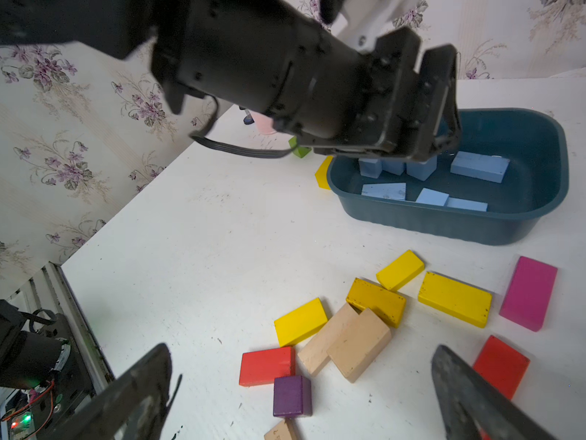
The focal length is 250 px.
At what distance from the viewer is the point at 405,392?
0.739 feet

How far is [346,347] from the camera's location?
23.9 cm

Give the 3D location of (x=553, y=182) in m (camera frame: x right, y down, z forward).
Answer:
(0.261, -0.035, 0.233)

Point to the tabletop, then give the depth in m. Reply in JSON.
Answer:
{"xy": [216, 248], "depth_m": 0.430}

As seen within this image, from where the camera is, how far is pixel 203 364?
316 mm

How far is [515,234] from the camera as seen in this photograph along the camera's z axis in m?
0.247

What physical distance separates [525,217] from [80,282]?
717 millimetres

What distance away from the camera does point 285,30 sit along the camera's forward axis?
0.414 ft

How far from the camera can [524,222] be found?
22.8 cm

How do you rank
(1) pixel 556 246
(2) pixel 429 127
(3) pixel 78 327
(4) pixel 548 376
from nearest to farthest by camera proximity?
(2) pixel 429 127 → (4) pixel 548 376 → (1) pixel 556 246 → (3) pixel 78 327

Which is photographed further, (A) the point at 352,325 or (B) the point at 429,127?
(A) the point at 352,325

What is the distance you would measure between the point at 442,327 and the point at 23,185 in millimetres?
805

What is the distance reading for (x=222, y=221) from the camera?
467 mm

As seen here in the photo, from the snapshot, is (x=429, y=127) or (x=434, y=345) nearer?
(x=429, y=127)

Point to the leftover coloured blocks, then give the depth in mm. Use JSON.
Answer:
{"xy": [453, 299], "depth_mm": 242}

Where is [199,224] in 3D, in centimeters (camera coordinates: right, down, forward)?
(-17.8, 0.7, 48.5)

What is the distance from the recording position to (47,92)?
54.0cm

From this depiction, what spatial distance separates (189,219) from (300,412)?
1.287ft
